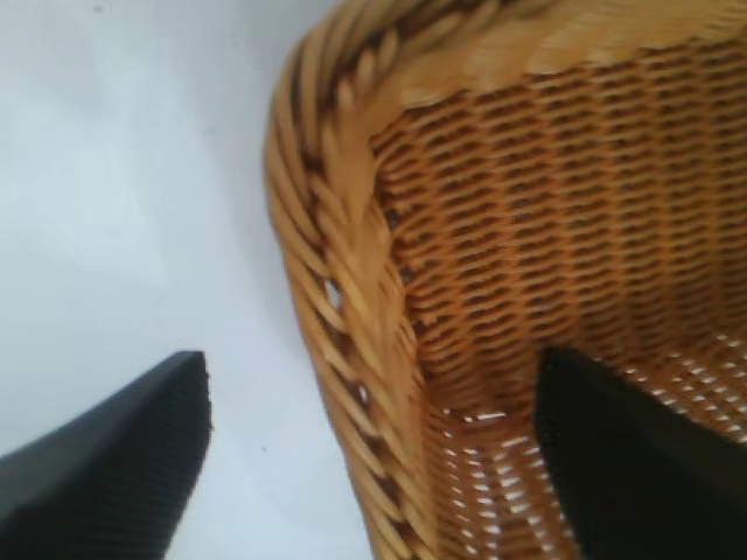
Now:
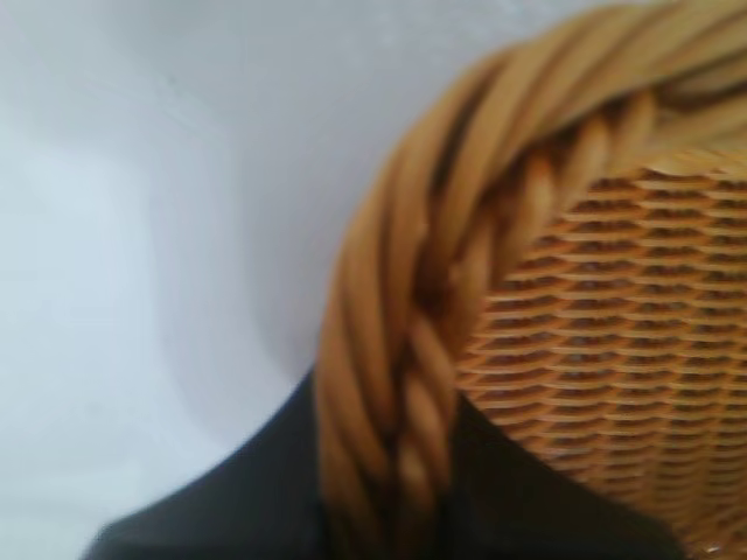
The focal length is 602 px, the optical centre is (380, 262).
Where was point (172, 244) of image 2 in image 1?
[235, 149]
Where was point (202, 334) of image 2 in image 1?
[255, 229]
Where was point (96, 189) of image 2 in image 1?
[178, 99]
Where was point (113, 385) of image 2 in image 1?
[181, 270]
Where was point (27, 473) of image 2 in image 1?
[106, 346]
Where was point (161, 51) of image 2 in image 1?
out of view
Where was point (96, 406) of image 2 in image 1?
[166, 288]
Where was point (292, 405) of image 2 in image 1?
on the gripper
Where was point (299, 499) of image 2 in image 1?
on the gripper
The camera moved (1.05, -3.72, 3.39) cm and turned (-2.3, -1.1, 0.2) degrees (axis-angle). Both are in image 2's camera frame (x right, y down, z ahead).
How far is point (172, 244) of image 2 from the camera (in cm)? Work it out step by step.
Match in image 1: (235, 149)
Lens distortion: small
Corrected for the turn = (235, 149) rotated by (2.3, 1.1, -0.2) degrees = (246, 125)
Shift in y = 125 − 244 = -119 px
Pixels from centre = 125 − 262 = -137 px
Depth = (focal length × move down − pixels from centre × move ahead) / shift = (602 × (-3.72) − (-137) × 3.39) / (-119) = (-2239.44 − (-464.43)) / (-119) = -1775.01 / (-119) = 14.9 cm
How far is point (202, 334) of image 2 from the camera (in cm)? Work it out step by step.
Match in image 1: (255, 229)
Lens distortion: small
Corrected for the turn = (255, 229) rotated by (2.3, 1.1, -0.2) degrees = (266, 205)
Shift in y = 205 − 334 = -129 px
Pixels from centre = 205 − 262 = -57 px
Depth = (focal length × move down − pixels from centre × move ahead) / shift = (602 × (-3.72) − (-57) × 3.39) / (-129) = (-2239.44 − (-193.23)) / (-129) = -2046.21 / (-129) = 15.9 cm
